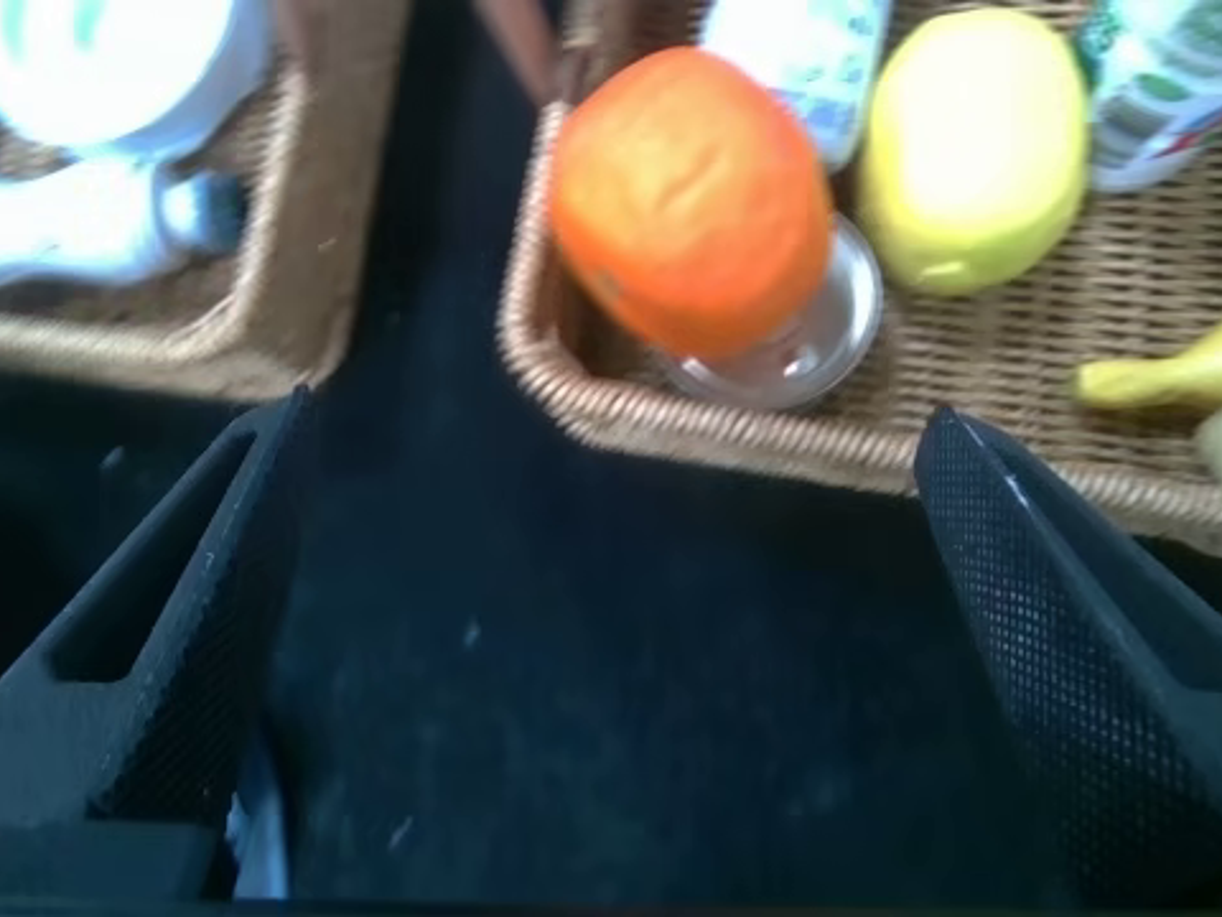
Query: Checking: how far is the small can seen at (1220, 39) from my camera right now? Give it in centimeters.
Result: 18.9 cm.
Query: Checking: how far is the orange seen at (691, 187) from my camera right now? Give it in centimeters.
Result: 18.4 cm.
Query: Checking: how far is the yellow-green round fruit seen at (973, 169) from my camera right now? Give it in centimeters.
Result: 22.1 cm.
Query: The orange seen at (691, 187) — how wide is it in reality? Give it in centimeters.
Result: 7.2 cm.
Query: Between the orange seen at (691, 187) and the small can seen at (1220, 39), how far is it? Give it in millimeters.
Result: 129 mm.
